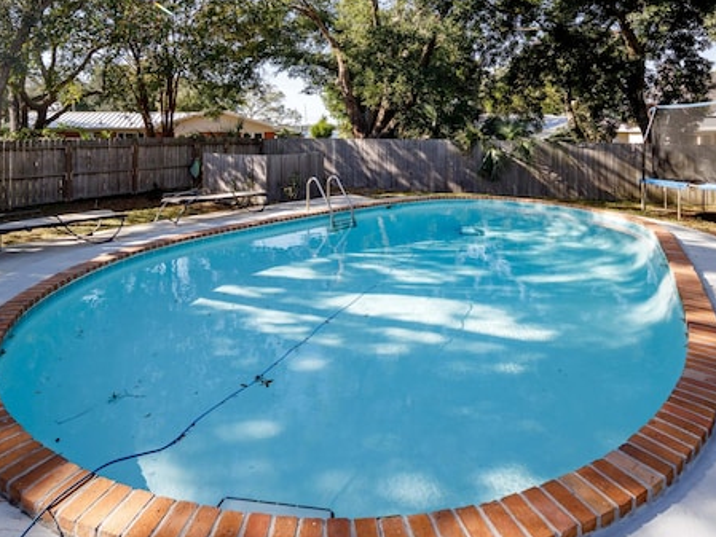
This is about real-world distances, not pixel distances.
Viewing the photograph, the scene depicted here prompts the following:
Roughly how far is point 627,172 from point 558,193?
1751 mm

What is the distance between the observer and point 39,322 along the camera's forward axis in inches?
199

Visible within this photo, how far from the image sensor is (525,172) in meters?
16.4

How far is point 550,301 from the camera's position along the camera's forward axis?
21.5 ft

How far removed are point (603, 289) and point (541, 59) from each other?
40.7ft

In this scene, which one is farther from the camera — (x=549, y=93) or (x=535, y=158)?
(x=549, y=93)

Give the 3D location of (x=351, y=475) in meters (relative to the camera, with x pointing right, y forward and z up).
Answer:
(-0.04, 3.17, -1.18)

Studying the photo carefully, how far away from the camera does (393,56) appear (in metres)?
17.0

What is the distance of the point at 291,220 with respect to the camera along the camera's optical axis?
10.9 metres

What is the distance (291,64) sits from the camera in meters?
19.6

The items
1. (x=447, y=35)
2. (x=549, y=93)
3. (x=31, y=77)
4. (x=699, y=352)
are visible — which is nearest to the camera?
(x=699, y=352)

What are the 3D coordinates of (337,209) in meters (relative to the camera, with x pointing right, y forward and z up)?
(-0.45, 12.26, 1.26)

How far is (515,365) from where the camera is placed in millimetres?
4693

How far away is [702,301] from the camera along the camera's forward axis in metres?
5.05

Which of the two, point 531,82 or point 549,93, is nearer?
point 531,82

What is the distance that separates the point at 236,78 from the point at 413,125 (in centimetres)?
600

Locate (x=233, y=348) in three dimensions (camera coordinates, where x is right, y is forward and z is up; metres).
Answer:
(-1.10, 4.94, -0.70)

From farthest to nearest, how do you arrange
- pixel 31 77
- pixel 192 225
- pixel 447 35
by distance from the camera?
1. pixel 31 77
2. pixel 447 35
3. pixel 192 225

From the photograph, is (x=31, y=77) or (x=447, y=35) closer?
(x=447, y=35)

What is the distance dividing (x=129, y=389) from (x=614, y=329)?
4470 mm

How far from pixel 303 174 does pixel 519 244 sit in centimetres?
668

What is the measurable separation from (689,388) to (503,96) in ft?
57.0

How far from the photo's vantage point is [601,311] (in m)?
6.20
